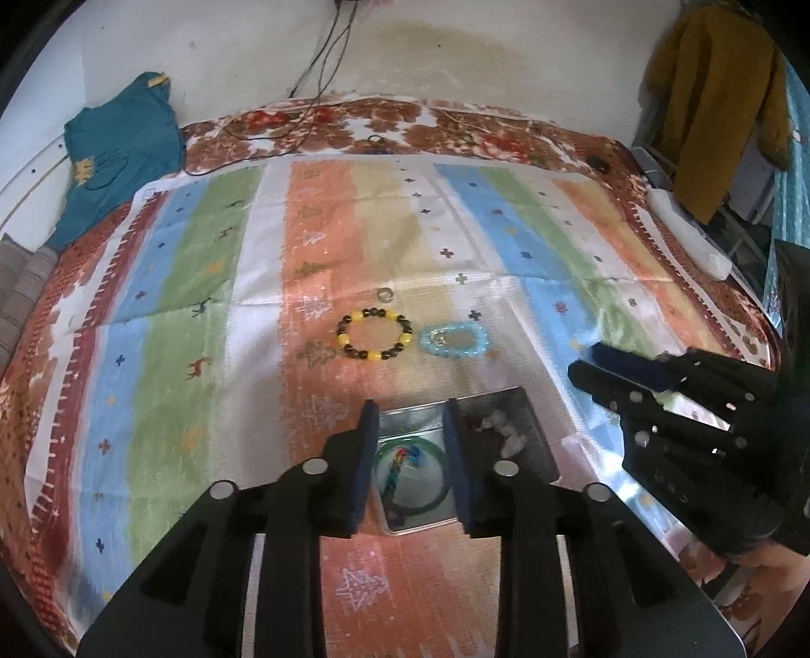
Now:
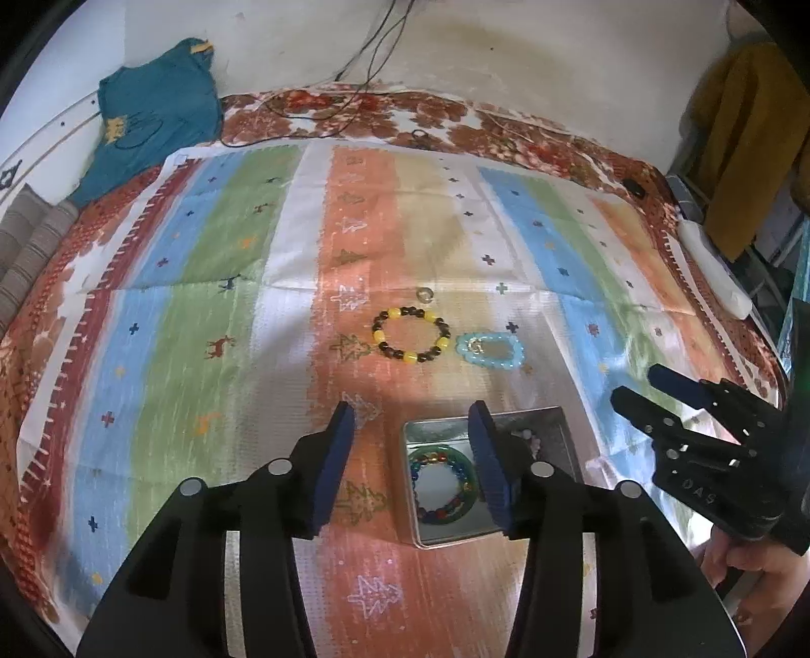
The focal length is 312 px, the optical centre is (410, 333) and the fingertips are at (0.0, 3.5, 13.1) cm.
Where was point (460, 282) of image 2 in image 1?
[420, 278]
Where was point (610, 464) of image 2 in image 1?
[589, 439]
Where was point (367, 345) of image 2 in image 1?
[333, 349]
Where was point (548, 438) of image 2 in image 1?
[517, 418]
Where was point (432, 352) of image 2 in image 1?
[395, 348]
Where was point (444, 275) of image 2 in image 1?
[403, 274]
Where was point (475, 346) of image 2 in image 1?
[437, 338]
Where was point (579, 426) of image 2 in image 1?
[550, 405]
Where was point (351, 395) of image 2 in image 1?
[320, 397]
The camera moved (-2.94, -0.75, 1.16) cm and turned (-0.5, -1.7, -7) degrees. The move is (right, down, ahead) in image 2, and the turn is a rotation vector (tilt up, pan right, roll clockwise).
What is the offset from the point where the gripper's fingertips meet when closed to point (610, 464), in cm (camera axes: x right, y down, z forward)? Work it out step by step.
In image 1: (589, 439)
Lens distortion: too large to triangulate
Depth by eye ≈ 25.3 cm
Right of the camera ≈ 20.7 cm
Down from the camera ≈ 13.6 cm
Offset = (right, down, depth) − fingertips = (20.7, 13.6, 25.3) − (0.0, 3.5, 13.1) = (20.7, 10.1, 12.2) cm
Between the fingers? no
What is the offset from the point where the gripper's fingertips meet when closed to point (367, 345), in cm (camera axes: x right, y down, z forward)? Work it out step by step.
In image 1: (333, 349)
Lens distortion: too large to triangulate
Depth by eye ≈ 30.5 cm
Right of the camera = (x − centre x) × depth ÷ focal length = (367 − 410) × 30.5 ÷ 312 = -4.2 cm
Down from the camera = (y − centre y) × depth ÷ focal length = (345 − 333) × 30.5 ÷ 312 = 1.2 cm
Offset = (right, down, depth) − fingertips = (-4.2, 1.2, 30.5) − (0.0, 3.5, 13.1) = (-4.2, -2.3, 17.4) cm
Between the fingers? no
